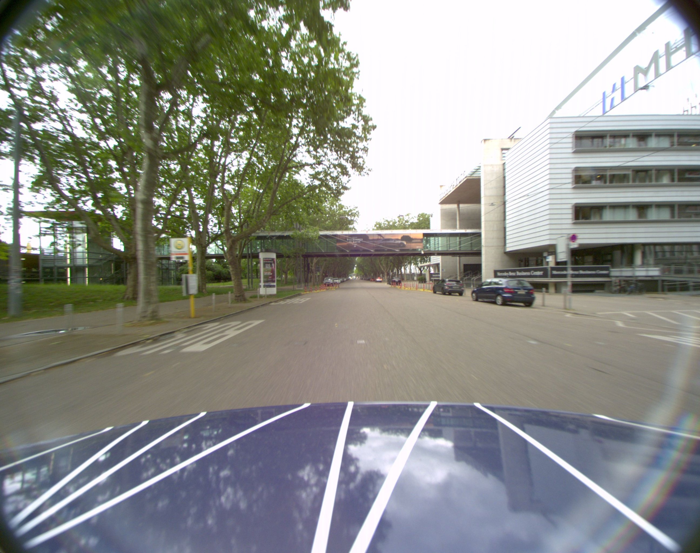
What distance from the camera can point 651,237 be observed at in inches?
795

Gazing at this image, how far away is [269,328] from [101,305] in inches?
523

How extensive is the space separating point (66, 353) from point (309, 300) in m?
12.7

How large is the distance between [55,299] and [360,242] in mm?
28638

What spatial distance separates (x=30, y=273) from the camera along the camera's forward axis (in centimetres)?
3520

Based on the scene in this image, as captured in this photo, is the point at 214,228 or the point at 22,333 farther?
the point at 214,228

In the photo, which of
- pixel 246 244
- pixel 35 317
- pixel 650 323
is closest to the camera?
pixel 650 323

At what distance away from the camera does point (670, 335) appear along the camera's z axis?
291 inches

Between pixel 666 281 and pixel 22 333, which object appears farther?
pixel 666 281

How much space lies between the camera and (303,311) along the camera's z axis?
1253 centimetres

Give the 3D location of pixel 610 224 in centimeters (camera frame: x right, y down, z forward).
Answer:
(2126, -446, 2016)

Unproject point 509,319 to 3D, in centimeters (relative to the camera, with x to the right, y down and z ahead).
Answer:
(604, 155, 942)

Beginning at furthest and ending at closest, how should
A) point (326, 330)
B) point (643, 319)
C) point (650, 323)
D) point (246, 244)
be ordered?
point (246, 244), point (643, 319), point (650, 323), point (326, 330)

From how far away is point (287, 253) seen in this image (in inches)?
1200

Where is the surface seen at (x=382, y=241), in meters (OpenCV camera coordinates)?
(4.37, -5.24, 34.08)

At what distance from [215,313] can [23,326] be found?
634 cm

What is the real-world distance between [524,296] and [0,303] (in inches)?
1020

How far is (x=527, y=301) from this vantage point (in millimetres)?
13081

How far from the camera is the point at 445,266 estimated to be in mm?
42886

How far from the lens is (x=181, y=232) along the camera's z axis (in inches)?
1061

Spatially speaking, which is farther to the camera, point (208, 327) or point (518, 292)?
point (518, 292)

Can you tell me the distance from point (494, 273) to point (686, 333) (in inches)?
862

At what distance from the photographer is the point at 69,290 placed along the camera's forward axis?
16.7m
